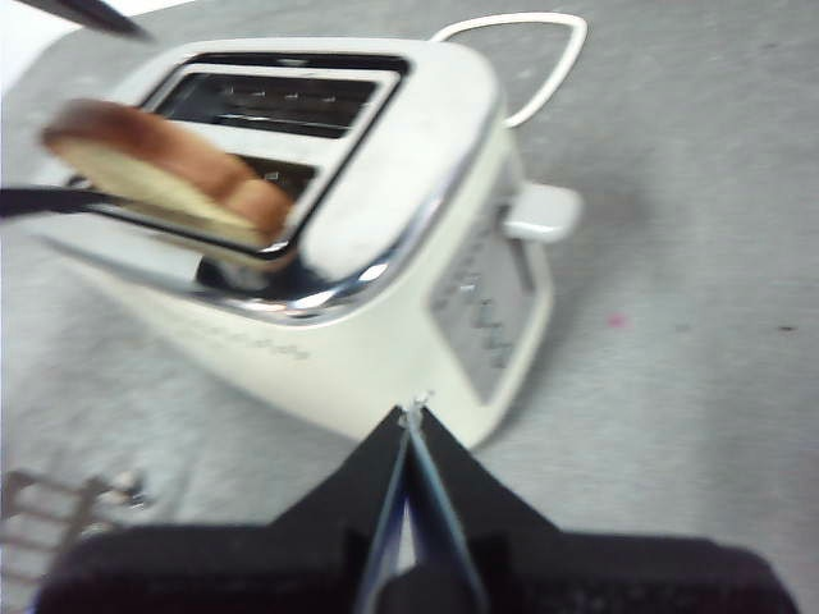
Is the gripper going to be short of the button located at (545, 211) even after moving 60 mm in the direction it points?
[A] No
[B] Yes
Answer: B
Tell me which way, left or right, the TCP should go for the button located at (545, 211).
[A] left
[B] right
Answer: B
